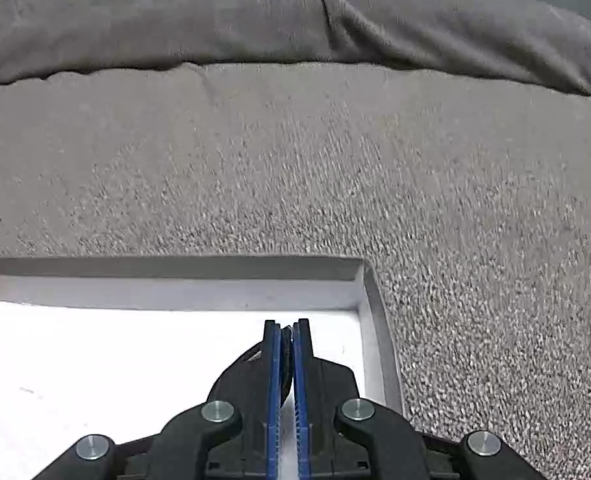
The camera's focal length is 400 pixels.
more distant of the spot at 102,113 / the spot at 201,270: The spot at 102,113.
depth to the spot at 338,459: 6.9 cm.
Euclidean distance the spot at 256,163 to the spot at 66,407: 21.7 cm.
the spot at 256,163 or the spot at 252,95 farther away: The spot at 252,95.
